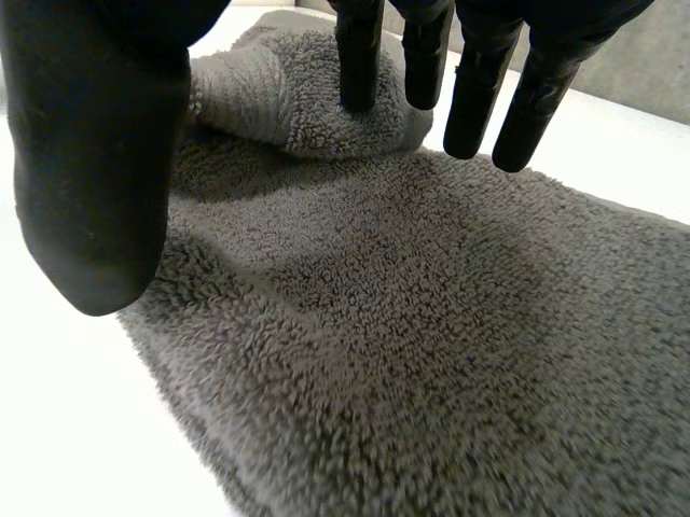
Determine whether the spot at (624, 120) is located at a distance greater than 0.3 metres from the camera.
yes
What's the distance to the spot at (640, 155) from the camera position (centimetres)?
Roughly 40.4 centimetres from the viewpoint.
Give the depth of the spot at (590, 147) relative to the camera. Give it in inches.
Depth: 15.9 inches.
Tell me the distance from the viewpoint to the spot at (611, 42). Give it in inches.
Approximately 20.9 inches.
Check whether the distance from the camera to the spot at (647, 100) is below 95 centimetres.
yes
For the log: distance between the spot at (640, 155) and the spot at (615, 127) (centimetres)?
About 7.5 centimetres, straight-line.
